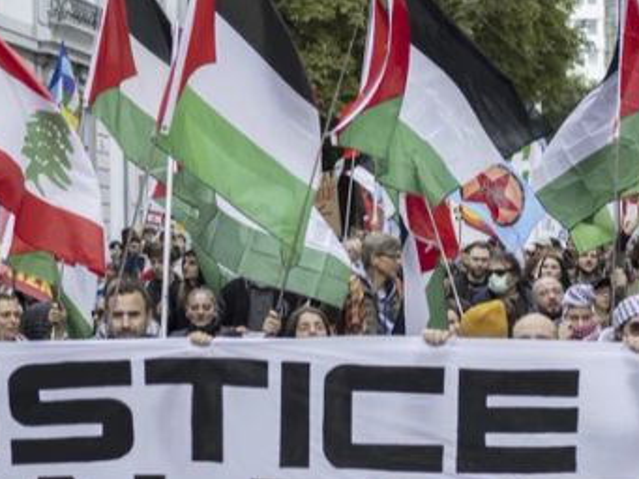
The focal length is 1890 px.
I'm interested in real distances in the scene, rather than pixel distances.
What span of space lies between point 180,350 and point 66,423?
1.49 feet

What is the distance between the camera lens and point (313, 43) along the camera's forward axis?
3875cm

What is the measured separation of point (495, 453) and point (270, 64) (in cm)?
216

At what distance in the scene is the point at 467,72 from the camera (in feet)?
29.0

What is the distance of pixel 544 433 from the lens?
20.8ft

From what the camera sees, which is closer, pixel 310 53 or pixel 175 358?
pixel 175 358

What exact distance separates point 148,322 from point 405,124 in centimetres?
152

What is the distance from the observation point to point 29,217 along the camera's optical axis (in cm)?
946

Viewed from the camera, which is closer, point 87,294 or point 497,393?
point 497,393

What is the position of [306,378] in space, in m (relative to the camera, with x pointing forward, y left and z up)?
(6.41, 0.04, -0.47)

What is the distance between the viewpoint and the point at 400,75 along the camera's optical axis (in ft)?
28.8

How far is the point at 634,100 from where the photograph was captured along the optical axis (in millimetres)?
8677

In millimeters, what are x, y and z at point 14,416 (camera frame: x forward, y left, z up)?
(6430, 1027, -598)

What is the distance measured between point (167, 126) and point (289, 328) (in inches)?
38.7

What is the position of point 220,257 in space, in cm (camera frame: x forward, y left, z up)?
(847, 44, -8)

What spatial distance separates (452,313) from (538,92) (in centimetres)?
3242

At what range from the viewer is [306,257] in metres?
8.54

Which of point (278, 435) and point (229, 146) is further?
point (229, 146)

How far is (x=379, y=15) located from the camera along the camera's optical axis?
33.6 ft

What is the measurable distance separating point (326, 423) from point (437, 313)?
11.0ft

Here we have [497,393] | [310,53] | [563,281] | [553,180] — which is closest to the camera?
[497,393]

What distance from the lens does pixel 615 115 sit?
9.04m

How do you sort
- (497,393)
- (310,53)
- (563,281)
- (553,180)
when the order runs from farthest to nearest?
(310,53), (563,281), (553,180), (497,393)
